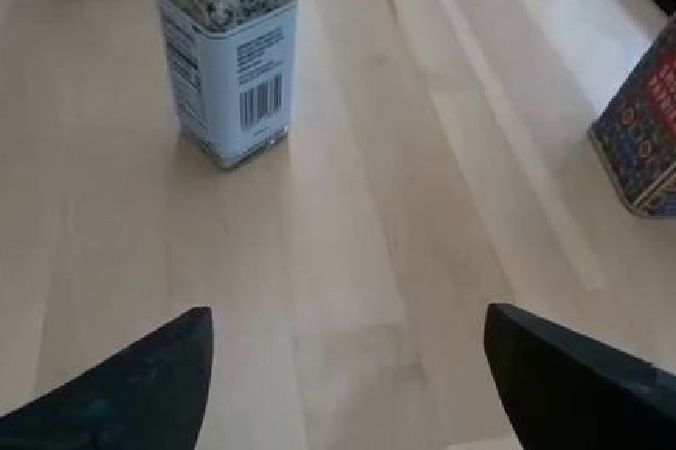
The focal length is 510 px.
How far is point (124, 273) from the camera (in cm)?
20.5
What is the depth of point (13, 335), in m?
0.188
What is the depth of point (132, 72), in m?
0.276
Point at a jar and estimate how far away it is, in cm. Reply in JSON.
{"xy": [228, 10], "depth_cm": 17.0}
